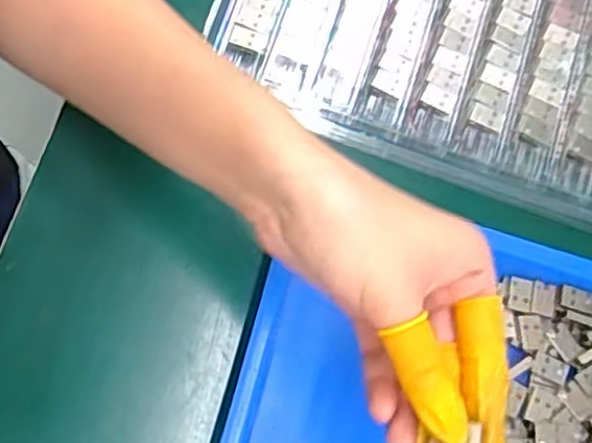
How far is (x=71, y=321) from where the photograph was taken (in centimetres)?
35.8

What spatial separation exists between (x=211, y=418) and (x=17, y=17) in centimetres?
22.2

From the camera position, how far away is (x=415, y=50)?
1.377 ft

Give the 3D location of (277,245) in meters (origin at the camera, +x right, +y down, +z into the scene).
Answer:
(-0.009, 0.010, 0.296)

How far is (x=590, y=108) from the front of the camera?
0.430 m

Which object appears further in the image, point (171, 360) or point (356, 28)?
point (356, 28)

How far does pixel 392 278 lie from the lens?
0.275 meters

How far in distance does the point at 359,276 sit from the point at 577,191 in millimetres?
195

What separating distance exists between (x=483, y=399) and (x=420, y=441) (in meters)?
0.029

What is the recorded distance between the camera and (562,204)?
41.7 centimetres

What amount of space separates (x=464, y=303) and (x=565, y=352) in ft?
0.416

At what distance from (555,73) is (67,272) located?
296 mm

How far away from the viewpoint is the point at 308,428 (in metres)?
0.367

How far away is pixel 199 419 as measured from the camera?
0.357 metres

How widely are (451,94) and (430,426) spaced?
20.7 centimetres

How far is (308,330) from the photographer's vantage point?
37.6 cm

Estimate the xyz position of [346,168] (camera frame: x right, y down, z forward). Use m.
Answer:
(0.018, -0.021, 0.288)

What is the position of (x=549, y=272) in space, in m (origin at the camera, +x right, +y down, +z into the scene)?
(0.128, 0.027, 0.395)

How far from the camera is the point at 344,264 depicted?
10.87 inches
